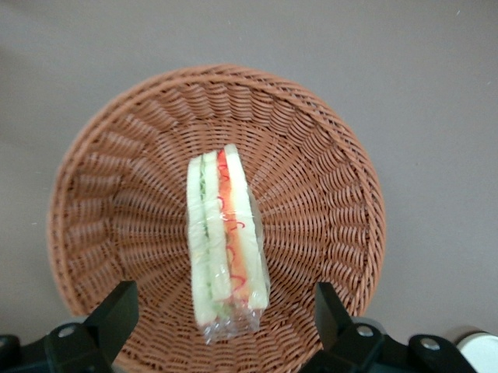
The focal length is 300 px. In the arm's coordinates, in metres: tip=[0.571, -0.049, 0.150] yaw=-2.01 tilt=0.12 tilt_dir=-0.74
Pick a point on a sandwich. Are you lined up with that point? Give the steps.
Sandwich: at (226, 245)
Spot straight below the gripper: (230, 268)
Error right in the image ≈ -0.001 m
Error up in the image ≈ 0.013 m
Image right, in the arm's axes = (cos(yaw), sin(yaw)) = (cos(-2.01), sin(-2.01)) = (-0.425, -0.905)
Image up, in the arm's axes = (-sin(yaw), cos(yaw)) = (0.905, -0.425)
Move = error right × image right + error up × image up = -0.001 × (-0.425, -0.905) + 0.013 × (0.905, -0.425) = (0.012, -0.005) m
New position = tip + move = (0.571, -0.049) + (0.012, -0.005) = (0.583, -0.054) m
Distance to move = √(0.012² + (-0.005)²) = 0.013 m
Lined up (within 0.02 m)? 0.013 < 0.02, so yes
